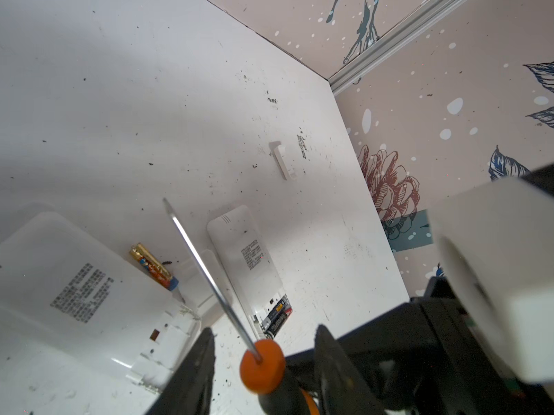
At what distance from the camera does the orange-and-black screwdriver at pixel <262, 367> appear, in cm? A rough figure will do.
Somewhere near 10 cm.

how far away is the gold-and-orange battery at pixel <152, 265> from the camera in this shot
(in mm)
172 mm, roughly.

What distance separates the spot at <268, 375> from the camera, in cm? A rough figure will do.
Close to 10 cm.

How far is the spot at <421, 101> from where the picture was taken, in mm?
That's 620 mm.

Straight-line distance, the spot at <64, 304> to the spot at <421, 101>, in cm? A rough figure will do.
My estimate is 76 cm.

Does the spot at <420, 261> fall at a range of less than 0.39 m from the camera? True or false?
false

